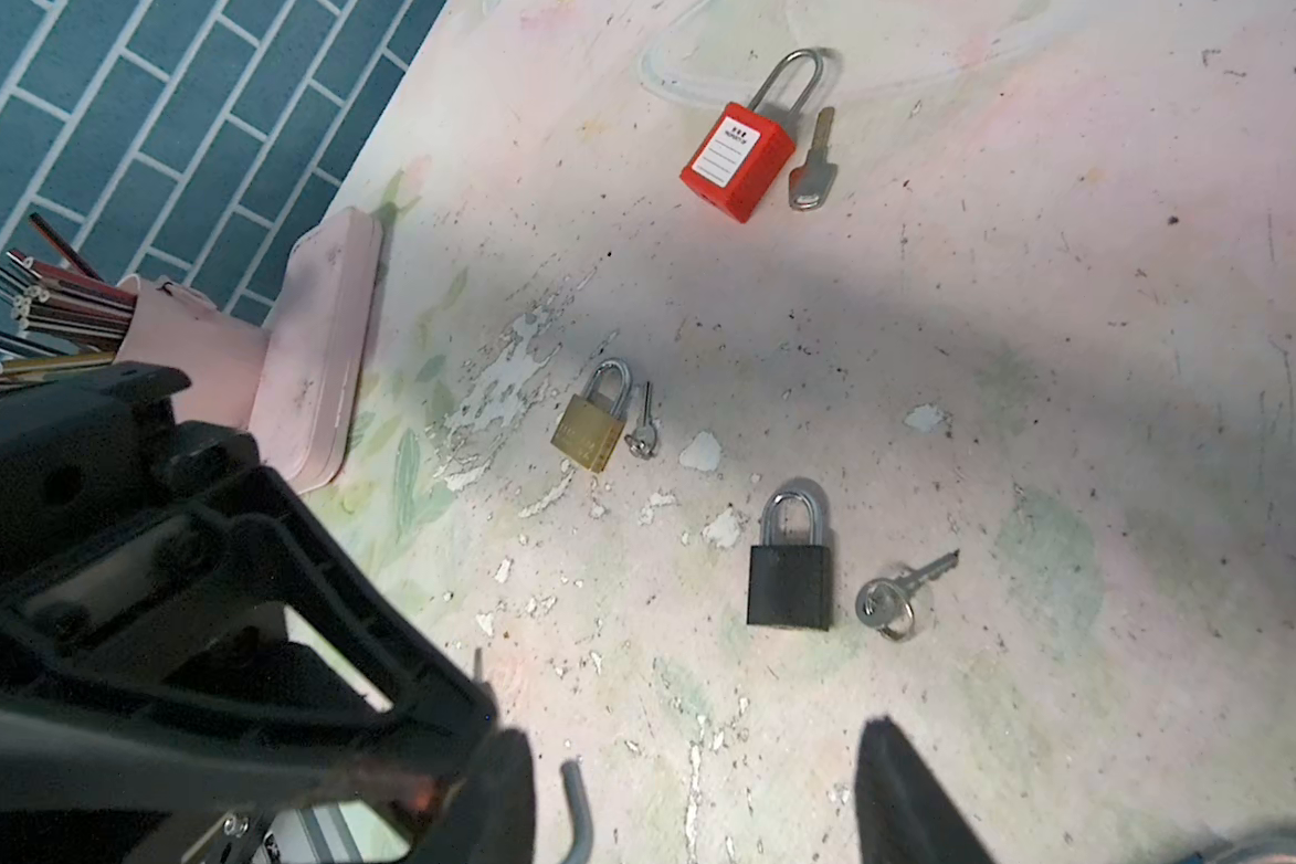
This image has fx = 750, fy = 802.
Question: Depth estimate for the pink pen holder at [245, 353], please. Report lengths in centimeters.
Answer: 55.3

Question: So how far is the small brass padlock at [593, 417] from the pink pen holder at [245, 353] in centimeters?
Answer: 33.4

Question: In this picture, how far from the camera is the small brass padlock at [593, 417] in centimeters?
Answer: 37.2

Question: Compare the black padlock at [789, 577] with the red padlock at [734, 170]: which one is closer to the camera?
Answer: black padlock

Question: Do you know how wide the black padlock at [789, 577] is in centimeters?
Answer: 3.3

